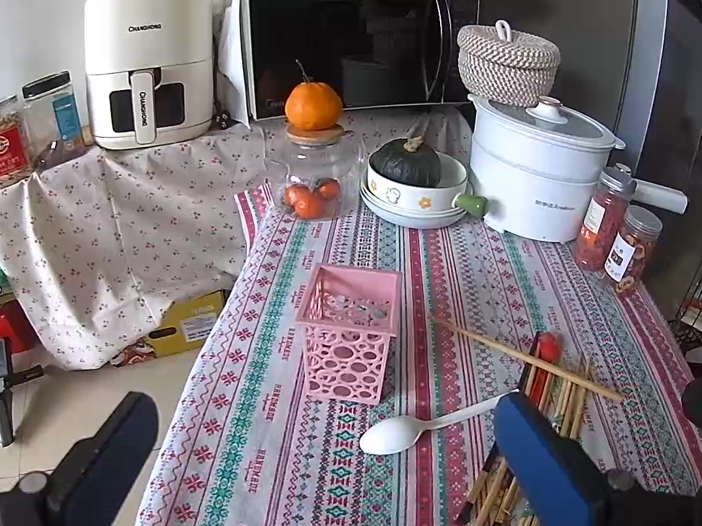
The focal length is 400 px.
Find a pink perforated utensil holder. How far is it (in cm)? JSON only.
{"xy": [347, 309], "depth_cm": 36.7}
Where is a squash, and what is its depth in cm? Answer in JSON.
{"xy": [405, 161], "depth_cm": 53.2}
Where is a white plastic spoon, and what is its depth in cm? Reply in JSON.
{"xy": [394, 435], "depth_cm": 30.7}
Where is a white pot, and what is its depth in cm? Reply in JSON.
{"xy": [536, 161], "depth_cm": 46.4}
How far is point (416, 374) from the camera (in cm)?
37.6
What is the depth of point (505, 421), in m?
0.098
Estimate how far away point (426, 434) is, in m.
0.323
